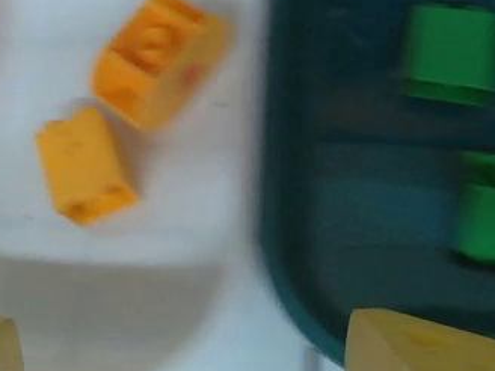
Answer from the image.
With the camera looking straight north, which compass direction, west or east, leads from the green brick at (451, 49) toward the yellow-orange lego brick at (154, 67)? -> west
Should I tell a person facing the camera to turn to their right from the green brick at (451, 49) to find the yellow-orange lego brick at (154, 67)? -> yes
